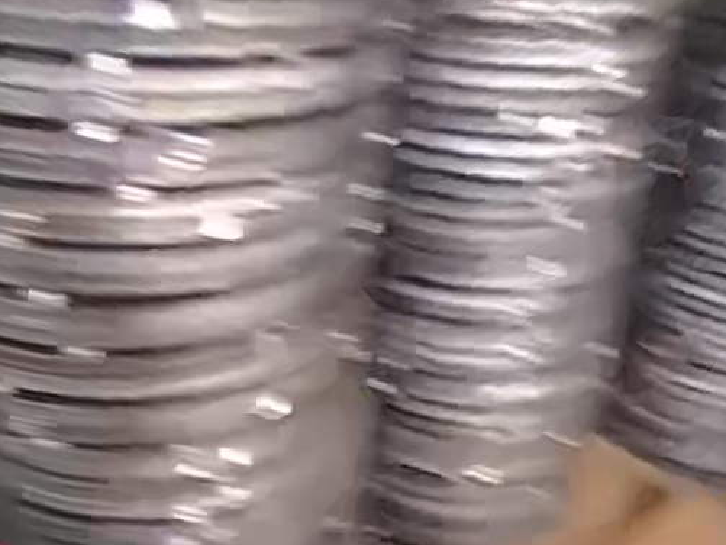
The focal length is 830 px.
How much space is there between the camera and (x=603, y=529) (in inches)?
57.83

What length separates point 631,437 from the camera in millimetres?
1428

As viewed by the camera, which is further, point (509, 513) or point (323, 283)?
point (509, 513)

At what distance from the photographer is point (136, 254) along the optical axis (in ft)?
1.930

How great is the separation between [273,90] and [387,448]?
0.652m

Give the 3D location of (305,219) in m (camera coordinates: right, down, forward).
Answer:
(-0.043, -0.040, 0.626)

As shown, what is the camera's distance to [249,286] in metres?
0.633

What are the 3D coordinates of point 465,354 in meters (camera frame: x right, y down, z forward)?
(0.127, 0.101, 1.022)

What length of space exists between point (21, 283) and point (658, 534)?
1.177 m

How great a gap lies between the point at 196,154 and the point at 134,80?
0.210ft

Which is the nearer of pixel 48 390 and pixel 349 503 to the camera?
pixel 48 390

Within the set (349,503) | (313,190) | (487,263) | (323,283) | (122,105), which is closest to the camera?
(122,105)

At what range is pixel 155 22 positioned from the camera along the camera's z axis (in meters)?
0.528

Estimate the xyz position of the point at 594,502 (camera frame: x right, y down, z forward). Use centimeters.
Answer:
(41.0, 40.6, 146.3)

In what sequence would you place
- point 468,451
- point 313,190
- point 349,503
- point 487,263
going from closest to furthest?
point 313,190 → point 349,503 → point 487,263 → point 468,451

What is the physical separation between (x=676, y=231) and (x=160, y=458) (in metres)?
0.906

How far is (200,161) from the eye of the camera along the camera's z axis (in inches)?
22.63

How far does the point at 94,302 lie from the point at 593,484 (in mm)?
1106

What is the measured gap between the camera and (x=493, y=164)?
36.11 inches

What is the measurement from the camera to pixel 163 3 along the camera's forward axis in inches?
20.52

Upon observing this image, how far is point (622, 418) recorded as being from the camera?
1.427 metres

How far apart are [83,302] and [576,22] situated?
0.581 metres

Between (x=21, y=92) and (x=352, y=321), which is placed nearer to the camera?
(x=21, y=92)
